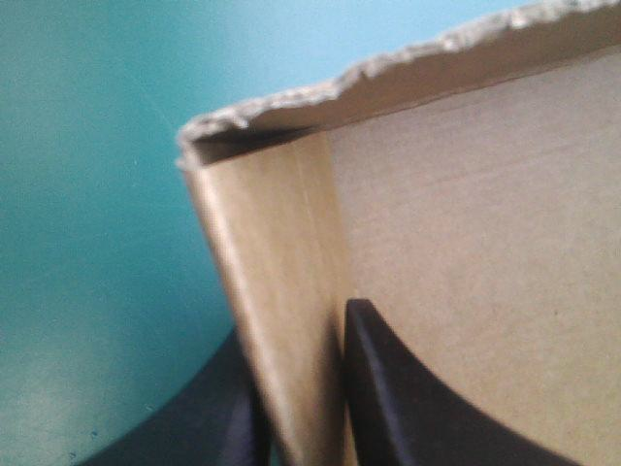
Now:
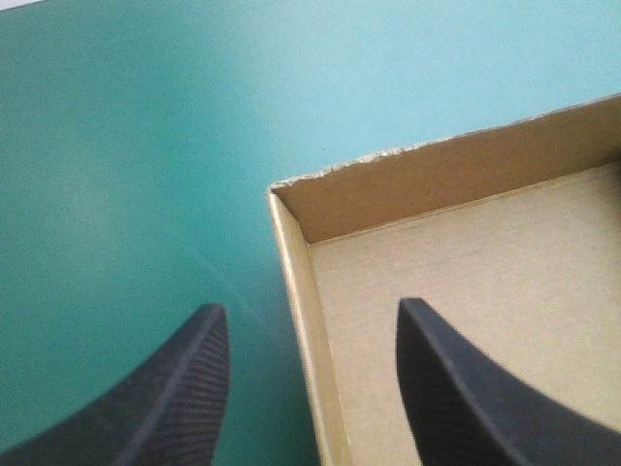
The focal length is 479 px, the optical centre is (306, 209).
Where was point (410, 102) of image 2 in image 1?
out of view
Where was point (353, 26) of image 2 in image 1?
out of view
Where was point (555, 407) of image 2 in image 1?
on the gripper
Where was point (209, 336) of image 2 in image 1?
on the gripper
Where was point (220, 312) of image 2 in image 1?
on the gripper
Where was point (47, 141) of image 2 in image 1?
out of view
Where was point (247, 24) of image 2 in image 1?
out of view
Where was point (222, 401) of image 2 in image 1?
on the gripper
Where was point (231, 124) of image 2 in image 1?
out of view
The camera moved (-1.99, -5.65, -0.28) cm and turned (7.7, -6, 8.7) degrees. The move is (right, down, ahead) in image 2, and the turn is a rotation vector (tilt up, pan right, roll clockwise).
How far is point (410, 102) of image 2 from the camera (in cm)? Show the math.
Same point in image 1: out of view, so can't triangulate
Depth by eye ≈ 32.0 cm
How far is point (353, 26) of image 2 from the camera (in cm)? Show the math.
Same point in image 1: out of view, so can't triangulate
Depth by eye ≈ 34.1 cm
